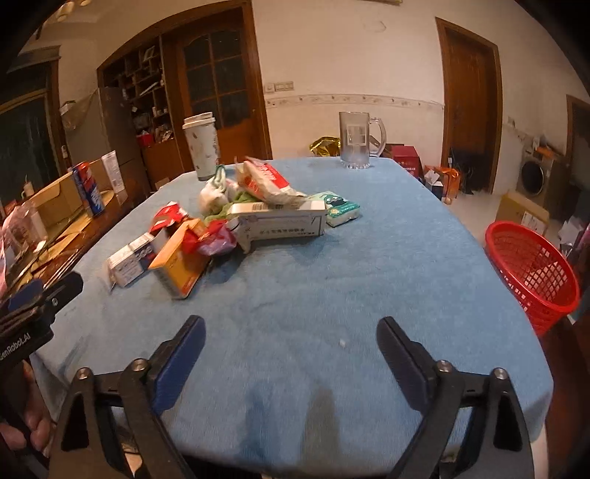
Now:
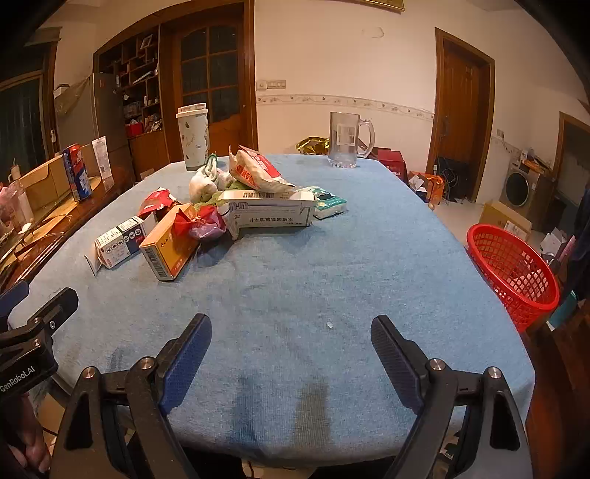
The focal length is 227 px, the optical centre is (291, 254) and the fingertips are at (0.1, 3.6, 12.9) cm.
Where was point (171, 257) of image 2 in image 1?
[182, 276]
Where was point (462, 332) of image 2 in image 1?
[480, 343]
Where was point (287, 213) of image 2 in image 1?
[298, 223]
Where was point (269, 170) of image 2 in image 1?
[277, 180]
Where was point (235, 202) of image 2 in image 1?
[244, 215]
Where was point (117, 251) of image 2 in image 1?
[130, 270]
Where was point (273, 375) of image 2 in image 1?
[283, 395]
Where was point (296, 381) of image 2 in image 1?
[306, 401]
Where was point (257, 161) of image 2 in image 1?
[264, 172]
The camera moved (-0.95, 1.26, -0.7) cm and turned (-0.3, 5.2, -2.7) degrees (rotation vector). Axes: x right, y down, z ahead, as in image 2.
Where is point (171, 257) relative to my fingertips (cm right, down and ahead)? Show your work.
Same point in image 1: (182, 276)
Lens distortion: too large to triangulate
Depth by eye ≈ 21.1 cm
Right of the camera ≈ -12.4 cm
Down from the camera ≈ 0.4 cm
Offset = (right, down, depth) − fingertips = (-12.4, 0.4, 21.1) − (0.1, 3.6, 12.9) = (-12.5, -3.2, 8.2) cm
Between the fingers? no
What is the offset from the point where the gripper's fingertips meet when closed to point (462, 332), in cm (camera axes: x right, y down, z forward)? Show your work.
Same point in image 1: (480, 343)
Lens distortion: too large to triangulate
Depth by eye ≈ 15.7 cm
Right of the camera ≈ 15.9 cm
Down from the camera ≈ 7.3 cm
Offset = (right, down, depth) − fingertips = (15.9, 7.3, 15.7) − (0.1, 3.6, 12.9) = (15.8, 3.7, 2.8) cm
Between the fingers? no
